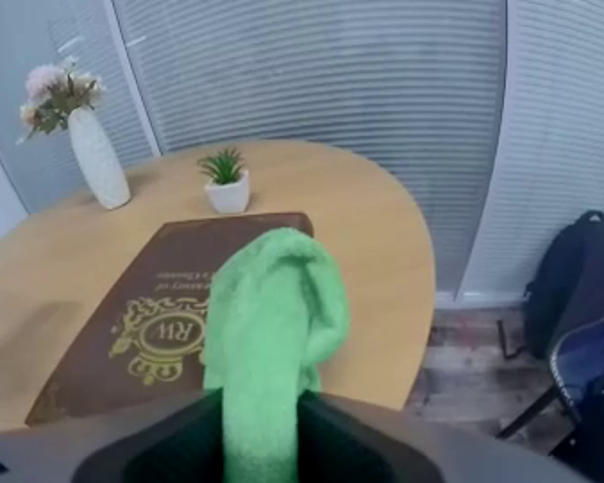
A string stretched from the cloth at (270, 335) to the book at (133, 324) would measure 12 cm.
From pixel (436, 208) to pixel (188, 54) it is 91 cm.
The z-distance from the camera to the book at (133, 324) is 15 cm.
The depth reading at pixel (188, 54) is 67 cm.
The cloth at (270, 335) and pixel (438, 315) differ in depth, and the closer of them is the cloth at (270, 335).
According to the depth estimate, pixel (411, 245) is 27 cm from the camera.
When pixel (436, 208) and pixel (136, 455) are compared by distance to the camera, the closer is pixel (136, 455).
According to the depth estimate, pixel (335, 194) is 38 cm from the camera.
